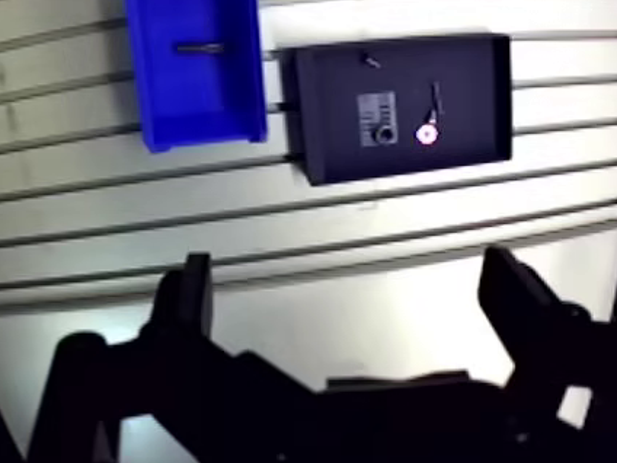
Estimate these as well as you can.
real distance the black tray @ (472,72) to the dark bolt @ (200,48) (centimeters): 26
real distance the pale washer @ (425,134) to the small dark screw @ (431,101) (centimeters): 3
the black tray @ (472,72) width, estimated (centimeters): 13
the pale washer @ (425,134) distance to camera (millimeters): 523
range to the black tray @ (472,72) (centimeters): 51
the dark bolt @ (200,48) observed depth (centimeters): 48
